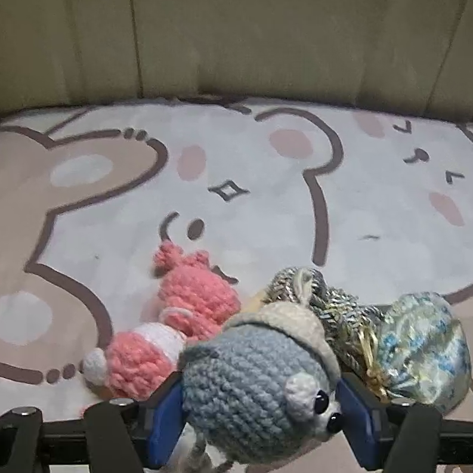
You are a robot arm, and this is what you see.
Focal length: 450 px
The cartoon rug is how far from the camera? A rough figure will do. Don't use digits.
fourteen inches

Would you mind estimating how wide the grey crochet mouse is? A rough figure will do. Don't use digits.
two inches

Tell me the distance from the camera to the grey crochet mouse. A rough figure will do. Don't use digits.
five inches

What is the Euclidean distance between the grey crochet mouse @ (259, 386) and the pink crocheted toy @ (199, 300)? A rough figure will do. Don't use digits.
seven inches

